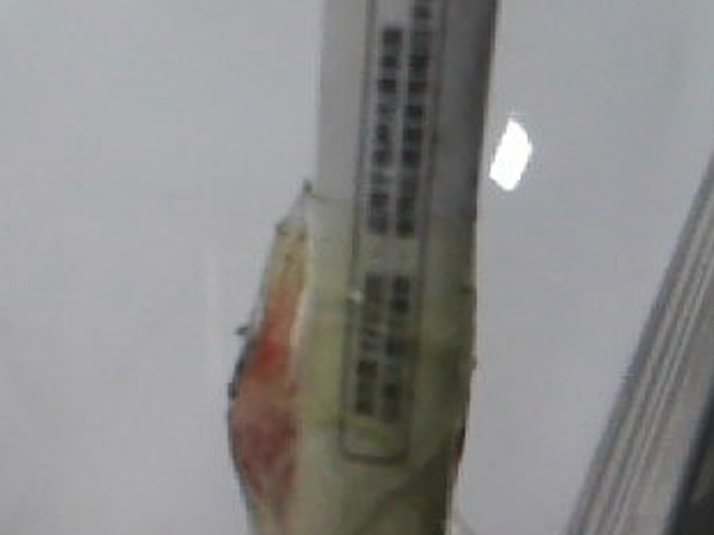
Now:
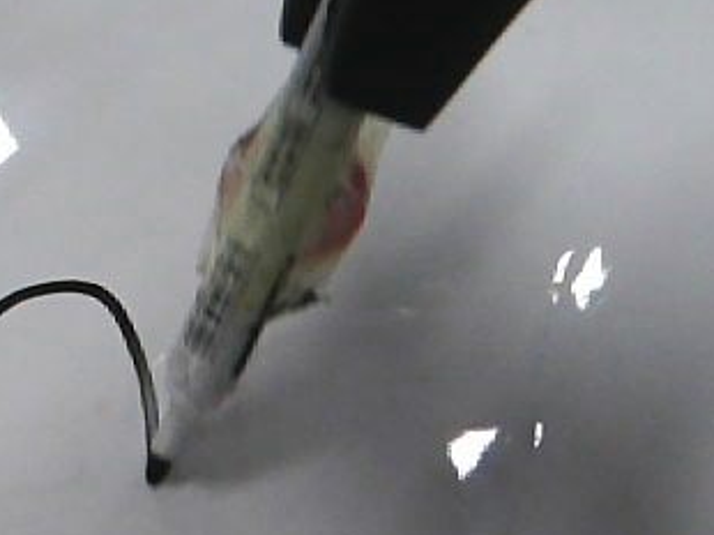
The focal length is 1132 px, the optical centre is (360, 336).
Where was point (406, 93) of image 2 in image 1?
moved
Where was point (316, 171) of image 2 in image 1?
moved
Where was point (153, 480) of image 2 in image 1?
moved
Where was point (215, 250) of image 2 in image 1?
moved
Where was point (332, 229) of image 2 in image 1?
moved
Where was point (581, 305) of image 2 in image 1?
hidden
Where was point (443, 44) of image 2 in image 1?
moved
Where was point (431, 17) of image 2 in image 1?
out of view
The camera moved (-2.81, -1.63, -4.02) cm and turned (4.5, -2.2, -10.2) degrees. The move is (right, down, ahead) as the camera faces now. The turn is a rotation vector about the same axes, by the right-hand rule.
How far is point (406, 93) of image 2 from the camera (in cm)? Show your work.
Match in image 1: it moved, so can't triangulate
Depth by eye ~ 18.8 cm
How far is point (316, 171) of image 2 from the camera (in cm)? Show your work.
Match in image 1: it moved, so can't triangulate
Depth by eye ~ 19.8 cm
